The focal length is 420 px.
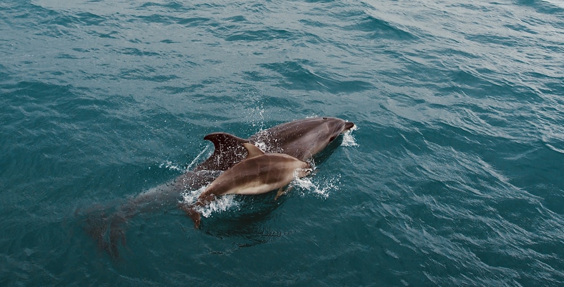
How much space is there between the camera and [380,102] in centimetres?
1634

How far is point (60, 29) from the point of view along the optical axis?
22453mm

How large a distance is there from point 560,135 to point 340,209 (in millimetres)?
9638

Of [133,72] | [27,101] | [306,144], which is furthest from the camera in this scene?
[133,72]

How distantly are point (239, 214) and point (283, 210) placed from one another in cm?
107

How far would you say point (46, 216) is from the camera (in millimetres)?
9758

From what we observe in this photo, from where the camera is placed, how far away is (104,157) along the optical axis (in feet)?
39.3

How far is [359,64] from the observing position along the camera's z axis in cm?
1981

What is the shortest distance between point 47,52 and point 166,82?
7073 millimetres

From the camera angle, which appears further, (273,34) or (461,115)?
(273,34)

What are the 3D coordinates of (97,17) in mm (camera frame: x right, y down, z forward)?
(-10910, -7468, 24656)

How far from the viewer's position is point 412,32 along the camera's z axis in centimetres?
2462

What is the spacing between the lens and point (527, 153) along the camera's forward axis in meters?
13.6

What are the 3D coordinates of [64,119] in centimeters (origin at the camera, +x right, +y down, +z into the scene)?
(-720, -79, 1379)

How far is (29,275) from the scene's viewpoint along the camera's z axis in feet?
27.2

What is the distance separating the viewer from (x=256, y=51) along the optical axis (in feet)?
66.9

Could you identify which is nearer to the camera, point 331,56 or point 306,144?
point 306,144

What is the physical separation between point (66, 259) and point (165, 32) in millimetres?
16343

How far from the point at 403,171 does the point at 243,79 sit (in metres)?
8.07

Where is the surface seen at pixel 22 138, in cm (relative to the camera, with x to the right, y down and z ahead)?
(-782, -16, 1255)

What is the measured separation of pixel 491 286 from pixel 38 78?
56.3ft

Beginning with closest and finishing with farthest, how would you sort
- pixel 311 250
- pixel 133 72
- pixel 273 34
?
pixel 311 250, pixel 133 72, pixel 273 34

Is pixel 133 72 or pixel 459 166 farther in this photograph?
pixel 133 72
